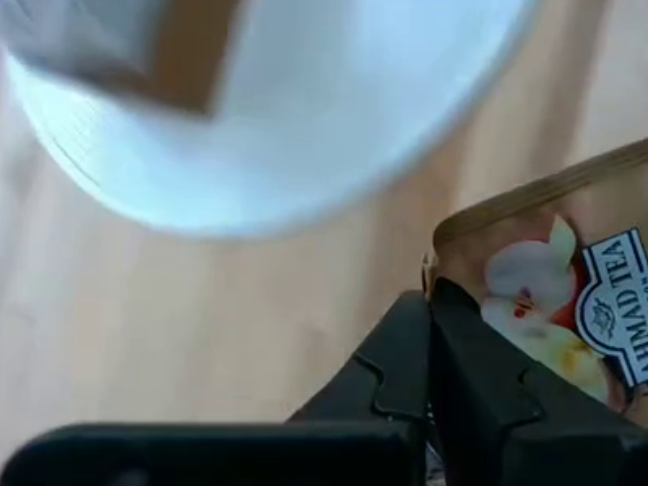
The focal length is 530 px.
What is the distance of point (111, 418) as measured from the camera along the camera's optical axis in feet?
1.017

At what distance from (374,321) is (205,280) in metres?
0.096

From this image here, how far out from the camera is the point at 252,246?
0.918 feet

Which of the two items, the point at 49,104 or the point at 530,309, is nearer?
the point at 530,309

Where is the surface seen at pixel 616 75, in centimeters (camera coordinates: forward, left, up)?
(21.3, -12.8, 7.3)

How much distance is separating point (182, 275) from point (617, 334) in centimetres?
23.8

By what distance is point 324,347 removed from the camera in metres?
0.261

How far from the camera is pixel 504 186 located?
0.230 m

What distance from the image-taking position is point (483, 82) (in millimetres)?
236

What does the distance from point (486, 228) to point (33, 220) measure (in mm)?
316

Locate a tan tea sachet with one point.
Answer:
[596,322]

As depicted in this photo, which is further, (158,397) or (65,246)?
(65,246)

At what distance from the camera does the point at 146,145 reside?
0.308 metres

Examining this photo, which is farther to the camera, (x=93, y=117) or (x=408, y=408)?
(x=93, y=117)

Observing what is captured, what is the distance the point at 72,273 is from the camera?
326 mm

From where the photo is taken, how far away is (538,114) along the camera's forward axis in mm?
226

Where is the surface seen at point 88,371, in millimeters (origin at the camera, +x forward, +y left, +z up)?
(318, 132, -73)
